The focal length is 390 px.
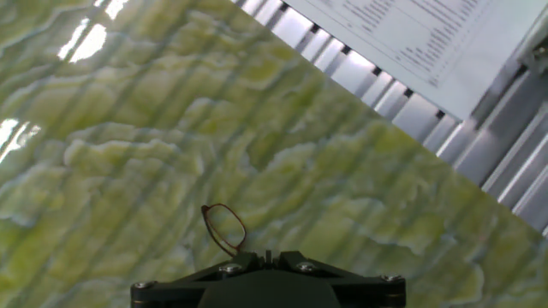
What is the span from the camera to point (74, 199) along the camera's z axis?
1.349 ft

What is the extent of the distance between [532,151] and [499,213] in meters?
0.072

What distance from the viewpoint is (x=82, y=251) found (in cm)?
41.1

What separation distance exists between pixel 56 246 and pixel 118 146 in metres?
0.125

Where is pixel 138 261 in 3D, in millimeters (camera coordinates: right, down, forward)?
(-146, 117, 410)

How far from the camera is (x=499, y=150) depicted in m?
0.402

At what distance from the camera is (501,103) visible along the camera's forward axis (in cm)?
40.2

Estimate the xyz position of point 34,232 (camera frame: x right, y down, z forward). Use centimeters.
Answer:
(-25.7, 8.7, 41.2)

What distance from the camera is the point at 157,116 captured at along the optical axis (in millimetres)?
409

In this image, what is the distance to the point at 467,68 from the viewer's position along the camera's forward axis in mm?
402

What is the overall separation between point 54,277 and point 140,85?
0.224 metres

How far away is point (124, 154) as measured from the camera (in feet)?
1.344

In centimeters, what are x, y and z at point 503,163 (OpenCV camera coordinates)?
(23.4, 1.4, 40.2)

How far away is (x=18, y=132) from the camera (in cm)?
41.2

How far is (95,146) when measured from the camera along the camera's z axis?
0.410 meters

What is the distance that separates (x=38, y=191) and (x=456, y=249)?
1.455 ft

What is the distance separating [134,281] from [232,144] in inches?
6.99

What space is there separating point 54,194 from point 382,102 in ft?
1.178
